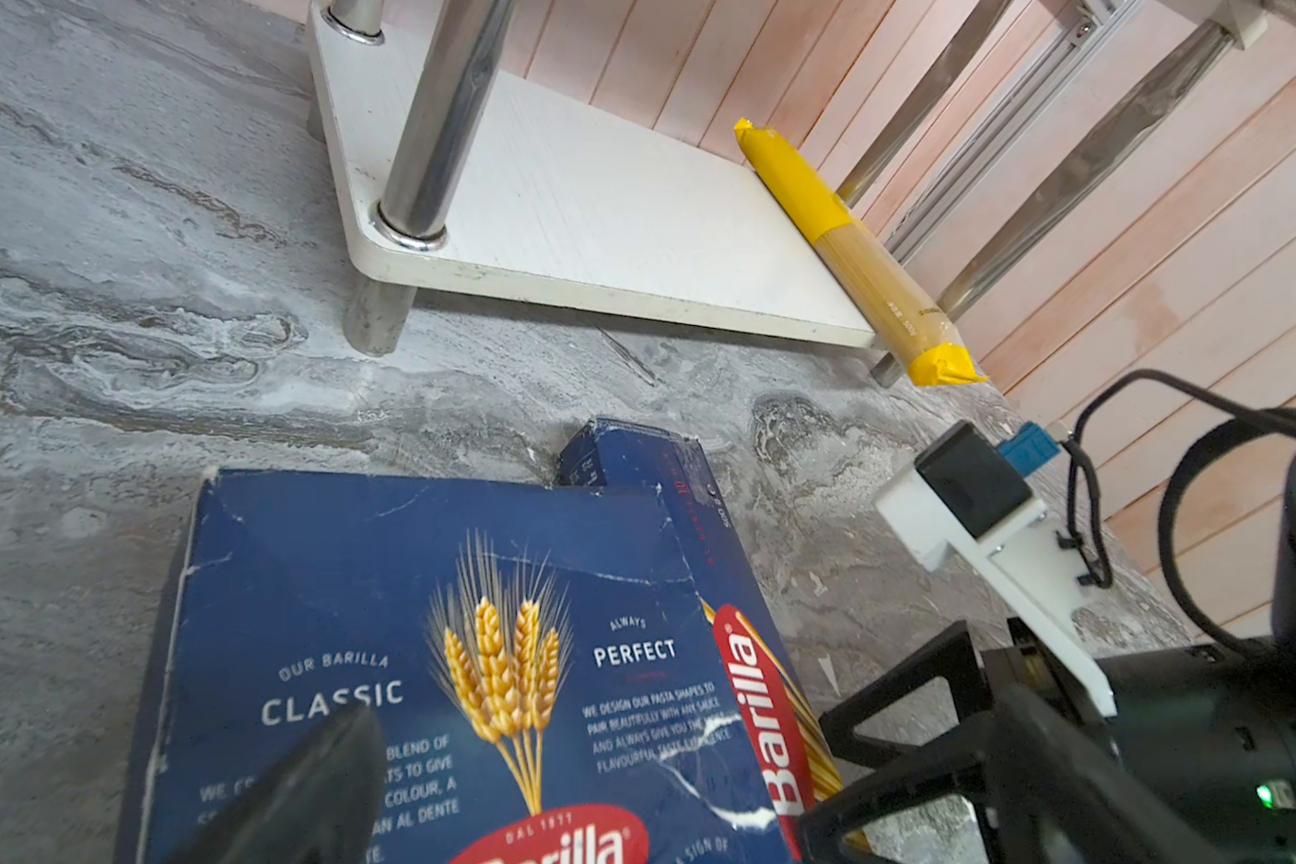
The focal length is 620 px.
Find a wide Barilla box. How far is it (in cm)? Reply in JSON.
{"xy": [599, 731], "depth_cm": 16.0}
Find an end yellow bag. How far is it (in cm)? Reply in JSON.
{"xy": [893, 301], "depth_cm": 47.9}
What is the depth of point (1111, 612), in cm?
55.0
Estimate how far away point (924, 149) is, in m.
0.86
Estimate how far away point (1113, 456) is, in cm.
75.4
